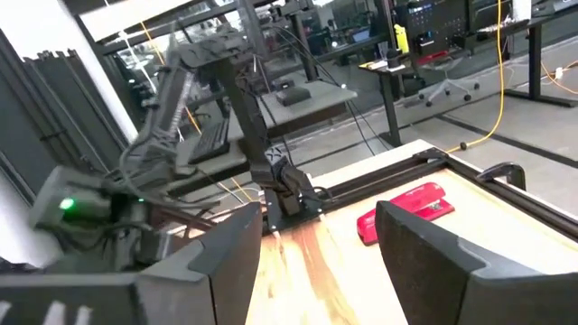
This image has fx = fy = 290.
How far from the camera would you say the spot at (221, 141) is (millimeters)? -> 1111
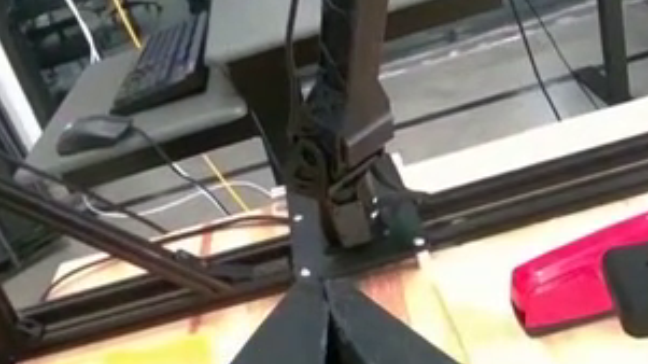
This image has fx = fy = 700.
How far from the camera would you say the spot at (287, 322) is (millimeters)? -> 88
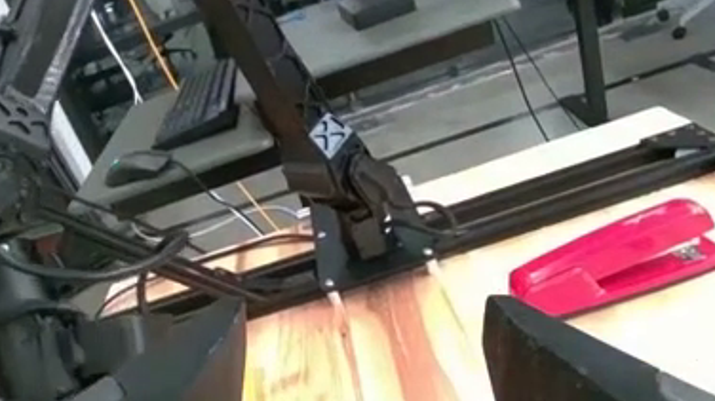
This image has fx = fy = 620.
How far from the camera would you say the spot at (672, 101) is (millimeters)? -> 2712
